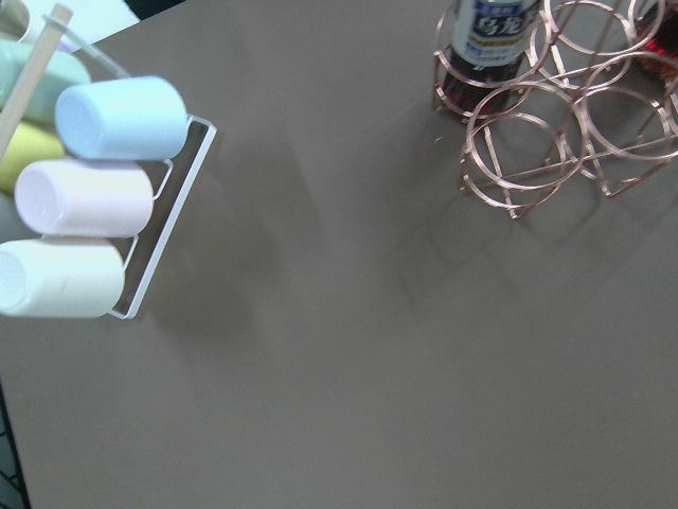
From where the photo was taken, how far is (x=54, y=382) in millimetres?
521

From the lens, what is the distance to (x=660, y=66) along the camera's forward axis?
0.45 metres

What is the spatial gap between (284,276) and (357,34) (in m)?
0.27

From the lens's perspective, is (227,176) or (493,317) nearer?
(493,317)

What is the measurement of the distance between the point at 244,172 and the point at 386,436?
0.30 meters

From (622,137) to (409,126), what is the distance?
20.6 centimetres

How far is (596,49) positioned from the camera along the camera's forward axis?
1.546 ft

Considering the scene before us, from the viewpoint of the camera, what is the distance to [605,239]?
1.529 feet

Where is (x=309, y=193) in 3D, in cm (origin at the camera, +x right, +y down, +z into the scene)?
(-3.1, -6.7, 51.4)

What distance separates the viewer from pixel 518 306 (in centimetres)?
46.8

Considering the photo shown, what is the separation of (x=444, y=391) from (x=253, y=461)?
197 mm

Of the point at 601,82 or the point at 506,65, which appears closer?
the point at 506,65

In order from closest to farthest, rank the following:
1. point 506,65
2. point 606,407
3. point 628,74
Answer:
point 506,65 → point 606,407 → point 628,74

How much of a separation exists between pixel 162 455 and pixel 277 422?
12.2 centimetres

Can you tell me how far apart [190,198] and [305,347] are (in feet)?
0.67

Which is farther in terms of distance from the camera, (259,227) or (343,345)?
(259,227)

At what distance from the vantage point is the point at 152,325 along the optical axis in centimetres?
51.6

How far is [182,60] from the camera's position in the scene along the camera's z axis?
0.56 m

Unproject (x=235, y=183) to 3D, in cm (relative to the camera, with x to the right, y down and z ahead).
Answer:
(-11.1, -7.9, 52.8)

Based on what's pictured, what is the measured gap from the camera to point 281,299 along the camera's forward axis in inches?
19.73

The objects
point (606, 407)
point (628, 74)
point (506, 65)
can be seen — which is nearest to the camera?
point (506, 65)

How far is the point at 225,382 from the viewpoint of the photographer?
49.6 cm

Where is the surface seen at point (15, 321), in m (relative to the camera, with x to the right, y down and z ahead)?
(-0.356, 0.071, 0.539)
